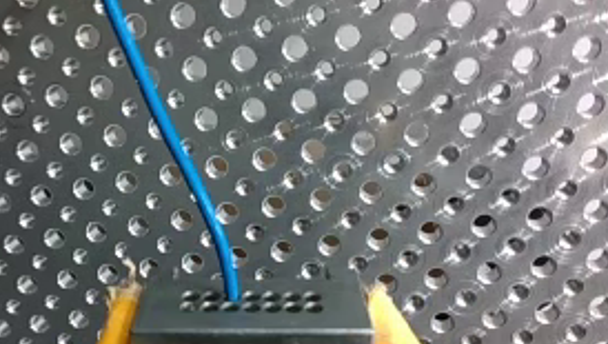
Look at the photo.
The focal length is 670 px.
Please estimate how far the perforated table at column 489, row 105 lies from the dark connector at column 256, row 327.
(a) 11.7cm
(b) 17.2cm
b
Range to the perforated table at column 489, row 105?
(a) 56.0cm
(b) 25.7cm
b
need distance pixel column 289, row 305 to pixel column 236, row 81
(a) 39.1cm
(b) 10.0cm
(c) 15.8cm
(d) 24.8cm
c
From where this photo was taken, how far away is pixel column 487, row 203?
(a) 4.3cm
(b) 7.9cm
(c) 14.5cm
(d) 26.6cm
d
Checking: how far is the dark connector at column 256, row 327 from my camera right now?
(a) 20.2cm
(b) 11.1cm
b
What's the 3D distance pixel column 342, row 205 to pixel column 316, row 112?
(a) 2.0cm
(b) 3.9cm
b
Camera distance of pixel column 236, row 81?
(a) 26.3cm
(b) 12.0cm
a
